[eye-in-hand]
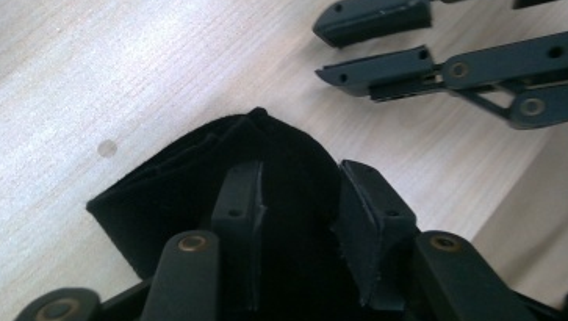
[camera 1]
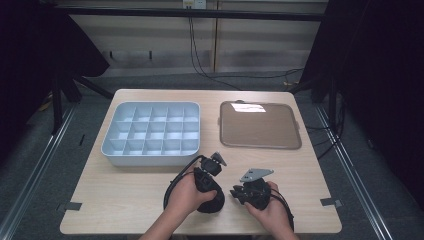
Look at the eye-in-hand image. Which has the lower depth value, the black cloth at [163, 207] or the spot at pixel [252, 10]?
The black cloth at [163, 207] is nearer the lens.

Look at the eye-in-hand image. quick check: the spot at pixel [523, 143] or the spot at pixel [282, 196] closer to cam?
Closer: the spot at pixel [282, 196]

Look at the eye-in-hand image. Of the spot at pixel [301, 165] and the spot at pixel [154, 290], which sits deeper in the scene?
The spot at pixel [301, 165], I'd say.

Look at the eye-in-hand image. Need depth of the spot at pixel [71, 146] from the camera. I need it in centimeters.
Depth: 11.6cm.

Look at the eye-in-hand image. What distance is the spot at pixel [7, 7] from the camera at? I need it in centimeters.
Looks like 10.9cm.

